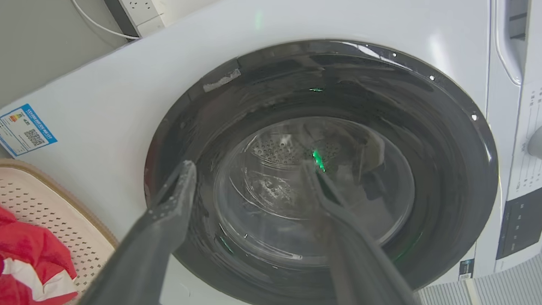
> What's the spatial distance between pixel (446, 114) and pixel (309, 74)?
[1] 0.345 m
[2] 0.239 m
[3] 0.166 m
3
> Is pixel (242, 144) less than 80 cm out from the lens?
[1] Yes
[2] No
1
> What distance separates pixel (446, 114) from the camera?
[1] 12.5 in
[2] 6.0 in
1
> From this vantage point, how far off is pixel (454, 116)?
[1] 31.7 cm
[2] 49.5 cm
1
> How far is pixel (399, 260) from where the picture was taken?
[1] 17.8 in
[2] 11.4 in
1
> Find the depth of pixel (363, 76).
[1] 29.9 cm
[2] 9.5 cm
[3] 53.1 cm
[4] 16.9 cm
1
